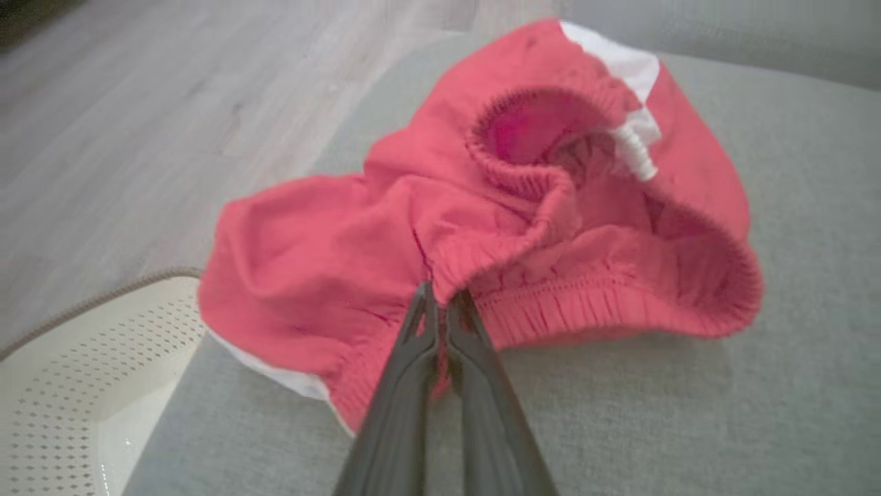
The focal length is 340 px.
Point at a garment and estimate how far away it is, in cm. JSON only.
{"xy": [548, 197], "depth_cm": 11.0}
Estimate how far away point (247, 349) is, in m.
0.119
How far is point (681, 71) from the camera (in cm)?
21.8
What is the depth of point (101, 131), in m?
0.780
